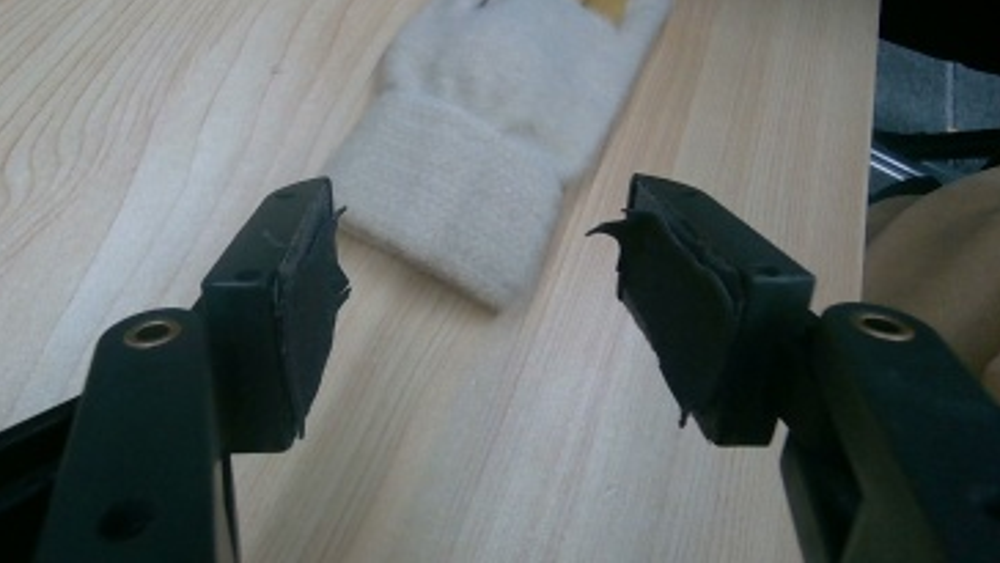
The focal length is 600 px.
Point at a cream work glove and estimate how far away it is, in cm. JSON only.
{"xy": [512, 61], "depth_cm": 21.7}
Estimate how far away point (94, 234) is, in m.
0.181
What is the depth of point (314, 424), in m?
0.168
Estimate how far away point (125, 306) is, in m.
0.173
